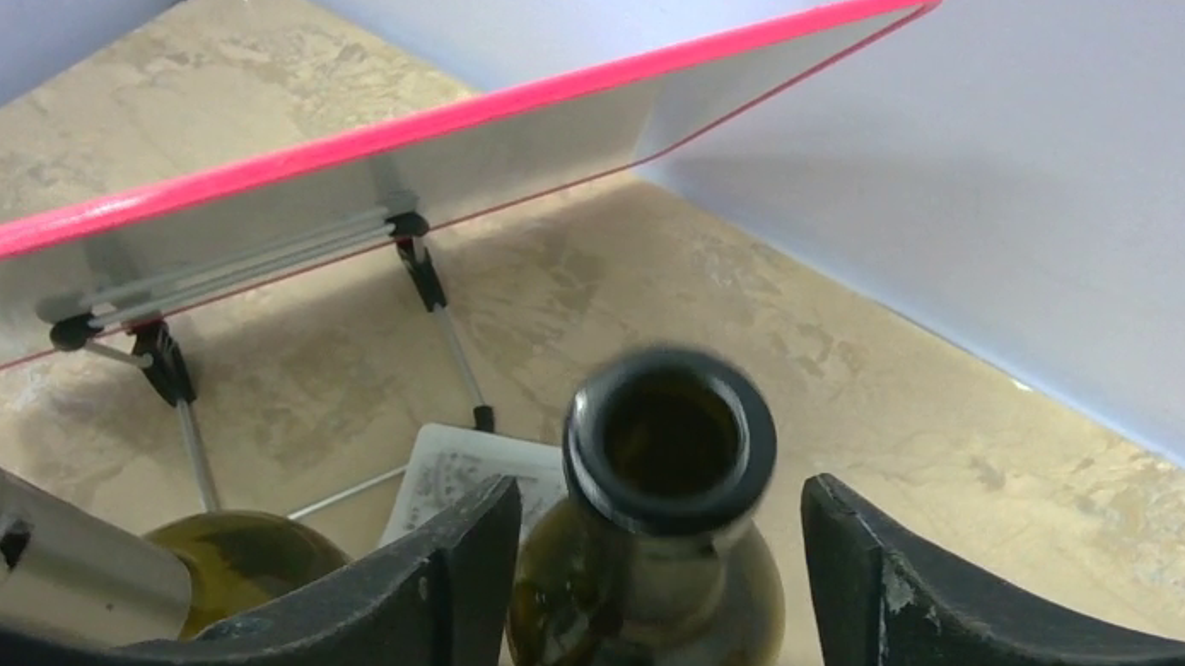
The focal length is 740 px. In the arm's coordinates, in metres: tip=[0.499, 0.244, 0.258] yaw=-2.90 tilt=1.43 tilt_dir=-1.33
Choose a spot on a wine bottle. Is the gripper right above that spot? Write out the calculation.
Wine bottle: at (40, 567)
Spot straight below the gripper: (661, 488)
Offset right in the image ≈ -0.098 m
Offset up in the image ≈ -0.025 m
Image right, in the arm's axes = (cos(yaw), sin(yaw)) = (cos(-2.90), sin(-2.90)) = (-0.971, -0.239)
Image up, in the arm's axes = (-sin(yaw), cos(yaw)) = (0.239, -0.971)
Move = offset right * image right + offset up * image up = -0.098 * (-0.971, -0.239) + (-0.025) * (0.239, -0.971) = (0.089, 0.048) m
Target = tip + move = (0.499, 0.244) + (0.089, 0.048) = (0.588, 0.292) m
Distance to move = sqrt(0.089^2 + 0.048^2) = 0.101 m
Lined up (within 0.02 m)? 0.101 >= 0.02, so no
